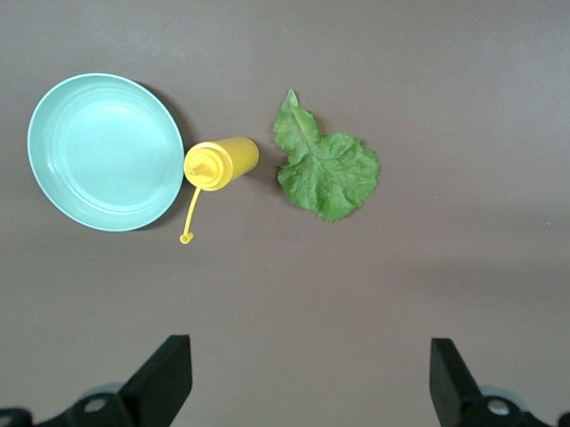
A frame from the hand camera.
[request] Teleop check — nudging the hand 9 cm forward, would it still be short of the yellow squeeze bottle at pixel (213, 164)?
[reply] yes
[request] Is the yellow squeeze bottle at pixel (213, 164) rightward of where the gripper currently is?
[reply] no
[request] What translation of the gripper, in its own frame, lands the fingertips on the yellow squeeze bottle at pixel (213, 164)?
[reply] 10.7 cm to the left, then 6.6 cm up, then 22.9 cm forward
